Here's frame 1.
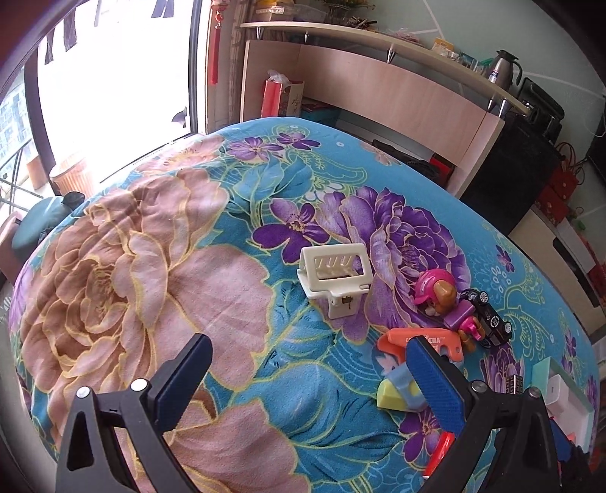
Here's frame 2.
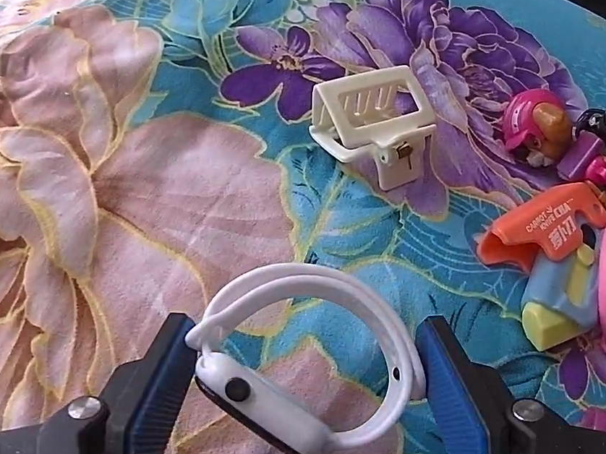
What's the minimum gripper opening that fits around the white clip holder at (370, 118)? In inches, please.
About 2.2 inches.
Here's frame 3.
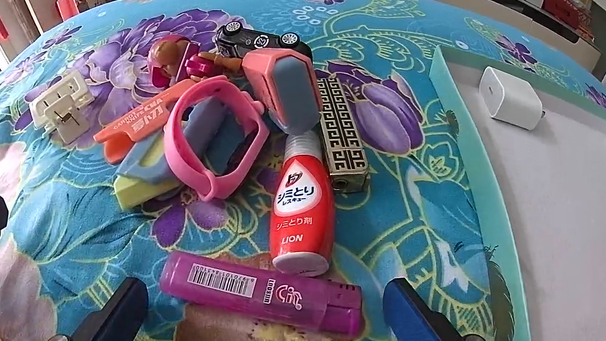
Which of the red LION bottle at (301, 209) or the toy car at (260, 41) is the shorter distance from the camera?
The red LION bottle is closest.
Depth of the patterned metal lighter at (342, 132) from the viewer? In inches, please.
I'd say 5.7 inches.
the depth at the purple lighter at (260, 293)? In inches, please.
Roughly 4.1 inches from the viewpoint.
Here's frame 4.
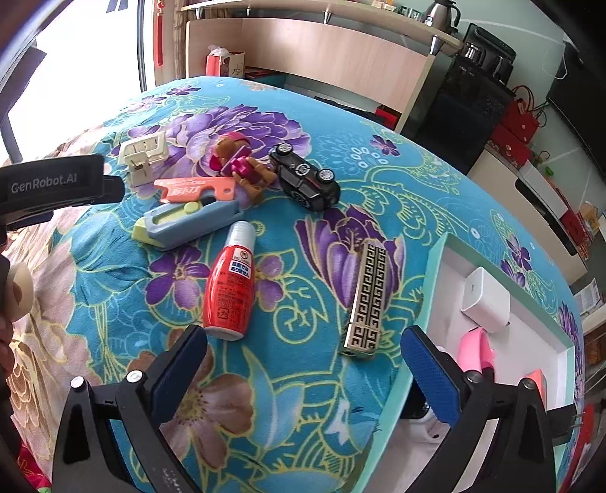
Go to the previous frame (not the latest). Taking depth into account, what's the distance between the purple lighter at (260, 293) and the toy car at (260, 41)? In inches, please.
It's about 6.2 inches.
